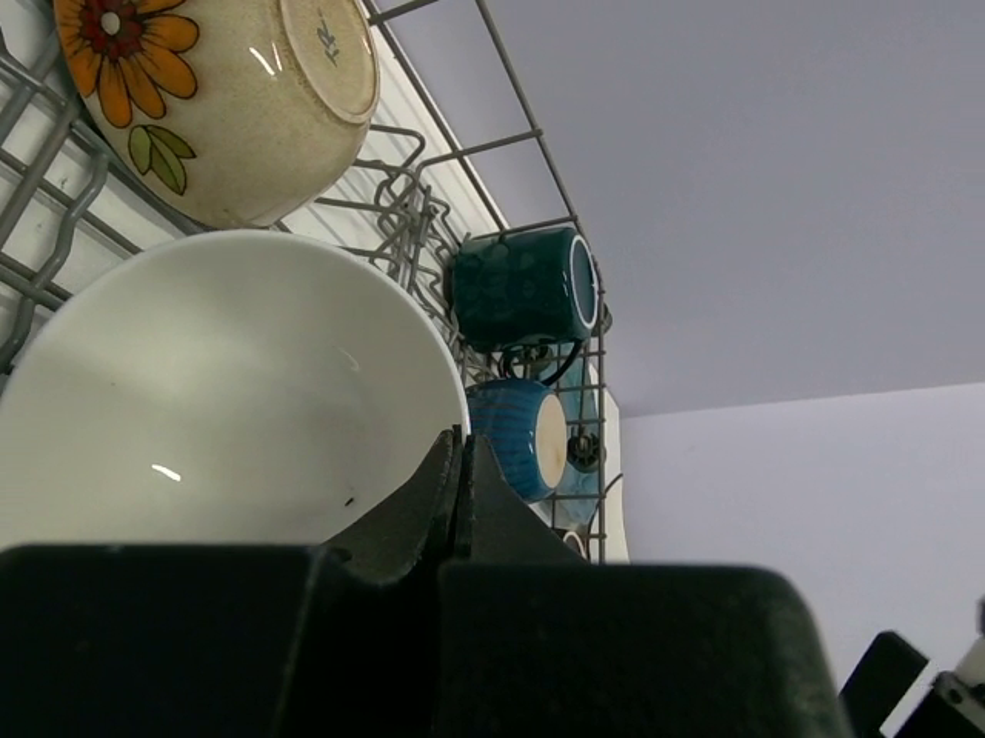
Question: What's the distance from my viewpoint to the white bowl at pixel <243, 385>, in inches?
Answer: 7.0

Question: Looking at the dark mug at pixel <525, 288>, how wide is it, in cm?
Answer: 11.0

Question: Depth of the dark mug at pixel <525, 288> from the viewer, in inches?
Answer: 16.5

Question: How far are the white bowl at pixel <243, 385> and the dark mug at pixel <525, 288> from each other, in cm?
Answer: 26.6

